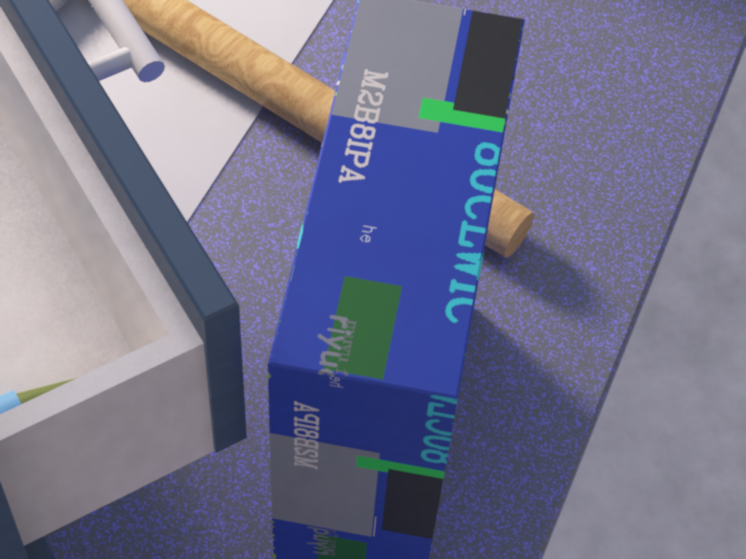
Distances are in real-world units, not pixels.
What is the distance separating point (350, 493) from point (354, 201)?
0.360ft

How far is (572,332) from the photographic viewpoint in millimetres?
772

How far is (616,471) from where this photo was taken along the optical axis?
69.99 inches

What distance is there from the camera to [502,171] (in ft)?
2.684

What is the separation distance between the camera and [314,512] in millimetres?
618

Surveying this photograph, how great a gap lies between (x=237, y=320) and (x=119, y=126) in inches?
3.09

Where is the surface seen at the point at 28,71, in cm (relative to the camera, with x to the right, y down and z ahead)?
(-11.8, -7.1, 57.5)

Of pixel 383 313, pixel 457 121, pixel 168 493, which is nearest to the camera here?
pixel 383 313

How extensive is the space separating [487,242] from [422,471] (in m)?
0.228

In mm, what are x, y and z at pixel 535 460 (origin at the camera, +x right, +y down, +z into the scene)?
(72, 80, 738)

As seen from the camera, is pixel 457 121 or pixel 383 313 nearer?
pixel 383 313

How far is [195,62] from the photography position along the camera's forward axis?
0.833 metres

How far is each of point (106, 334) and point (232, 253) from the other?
0.185 meters

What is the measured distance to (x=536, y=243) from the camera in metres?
0.797

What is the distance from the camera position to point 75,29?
2.797 ft

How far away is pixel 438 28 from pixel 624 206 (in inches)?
9.46

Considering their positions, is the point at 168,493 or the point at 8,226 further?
the point at 168,493

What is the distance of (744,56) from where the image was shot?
2.079m

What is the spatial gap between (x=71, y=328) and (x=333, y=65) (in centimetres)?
28.5

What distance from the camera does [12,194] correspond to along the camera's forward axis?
2.092 ft

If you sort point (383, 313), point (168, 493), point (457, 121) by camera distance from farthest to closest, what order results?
point (168, 493), point (457, 121), point (383, 313)

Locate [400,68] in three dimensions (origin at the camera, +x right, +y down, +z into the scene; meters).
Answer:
(0.010, -0.074, 0.588)
